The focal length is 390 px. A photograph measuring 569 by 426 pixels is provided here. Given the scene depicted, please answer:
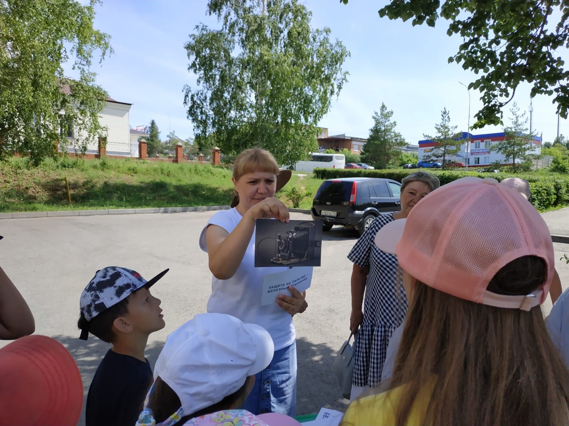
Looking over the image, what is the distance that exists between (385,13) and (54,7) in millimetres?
14126

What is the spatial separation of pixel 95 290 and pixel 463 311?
180 cm

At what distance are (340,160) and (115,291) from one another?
50.9m

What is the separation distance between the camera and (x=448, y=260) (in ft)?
2.90

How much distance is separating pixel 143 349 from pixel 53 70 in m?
15.5

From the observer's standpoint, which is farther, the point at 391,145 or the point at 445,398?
the point at 391,145

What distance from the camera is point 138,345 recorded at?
2057 millimetres

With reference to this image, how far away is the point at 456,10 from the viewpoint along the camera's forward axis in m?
4.46

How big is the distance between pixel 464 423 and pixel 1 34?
16352 mm

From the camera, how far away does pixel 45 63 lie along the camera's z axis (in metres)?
13.6

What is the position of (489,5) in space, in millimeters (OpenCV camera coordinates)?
(2131, -2160, 4090)

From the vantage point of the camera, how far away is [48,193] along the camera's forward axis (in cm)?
1730

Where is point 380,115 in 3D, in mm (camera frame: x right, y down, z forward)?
(14271, -14482, 58281)

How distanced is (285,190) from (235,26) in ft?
29.3

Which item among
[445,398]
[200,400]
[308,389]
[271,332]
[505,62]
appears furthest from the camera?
[505,62]

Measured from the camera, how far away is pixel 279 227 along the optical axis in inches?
72.5

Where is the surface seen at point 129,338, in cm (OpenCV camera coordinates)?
(-80, 65, 203)

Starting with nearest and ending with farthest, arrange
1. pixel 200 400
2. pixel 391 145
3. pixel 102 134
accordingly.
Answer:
pixel 200 400 → pixel 102 134 → pixel 391 145

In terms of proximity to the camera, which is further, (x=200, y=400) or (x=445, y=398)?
(x=200, y=400)

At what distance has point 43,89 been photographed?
1389 cm

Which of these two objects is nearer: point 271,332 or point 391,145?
point 271,332

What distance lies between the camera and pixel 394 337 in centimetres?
186

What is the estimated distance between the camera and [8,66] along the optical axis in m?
12.9
